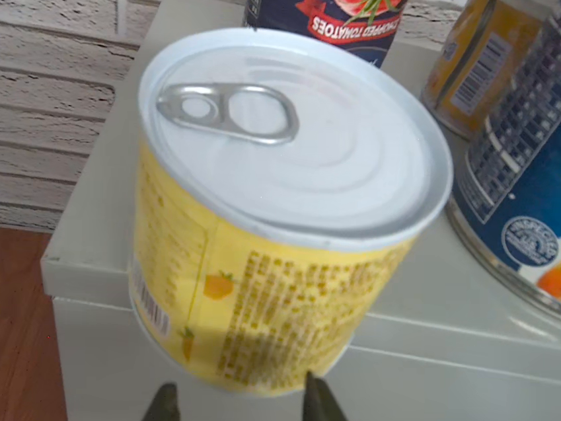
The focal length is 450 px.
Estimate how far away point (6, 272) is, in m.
0.513
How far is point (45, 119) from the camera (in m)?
0.494
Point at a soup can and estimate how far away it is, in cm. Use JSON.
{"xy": [297, 172], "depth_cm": 9.6}
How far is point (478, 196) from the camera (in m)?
0.171
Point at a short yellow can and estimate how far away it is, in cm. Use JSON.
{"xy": [513, 1], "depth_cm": 20.3}
